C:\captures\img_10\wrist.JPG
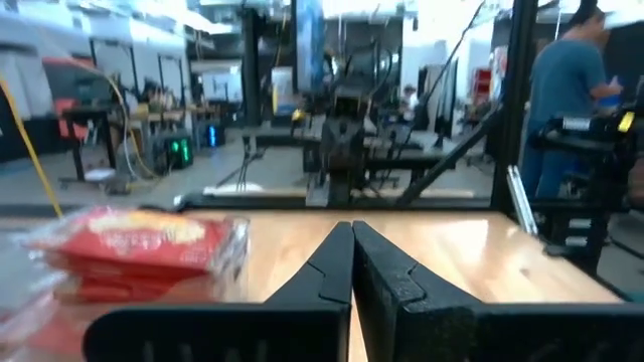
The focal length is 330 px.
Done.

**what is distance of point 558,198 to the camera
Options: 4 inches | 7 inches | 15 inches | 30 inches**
30 inches

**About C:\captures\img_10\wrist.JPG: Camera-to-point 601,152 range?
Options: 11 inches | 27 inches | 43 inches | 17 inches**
27 inches

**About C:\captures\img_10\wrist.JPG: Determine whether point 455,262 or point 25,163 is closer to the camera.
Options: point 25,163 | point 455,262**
point 455,262

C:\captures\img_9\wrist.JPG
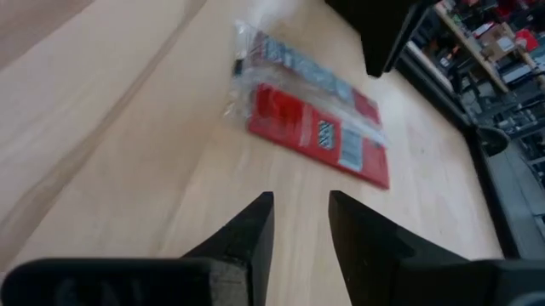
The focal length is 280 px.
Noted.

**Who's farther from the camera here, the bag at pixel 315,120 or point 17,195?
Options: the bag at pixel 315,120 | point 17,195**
the bag at pixel 315,120

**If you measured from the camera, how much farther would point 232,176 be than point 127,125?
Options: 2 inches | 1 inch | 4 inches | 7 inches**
1 inch

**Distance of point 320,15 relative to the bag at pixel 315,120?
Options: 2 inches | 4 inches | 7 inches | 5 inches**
7 inches

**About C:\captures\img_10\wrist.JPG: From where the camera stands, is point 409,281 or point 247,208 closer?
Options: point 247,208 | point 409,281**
point 409,281

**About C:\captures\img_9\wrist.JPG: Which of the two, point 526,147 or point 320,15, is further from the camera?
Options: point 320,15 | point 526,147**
point 526,147

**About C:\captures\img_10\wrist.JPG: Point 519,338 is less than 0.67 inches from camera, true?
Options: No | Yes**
No

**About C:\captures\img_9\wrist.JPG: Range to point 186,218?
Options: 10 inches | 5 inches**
5 inches

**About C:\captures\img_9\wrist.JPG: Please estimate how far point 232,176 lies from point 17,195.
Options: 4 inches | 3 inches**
4 inches

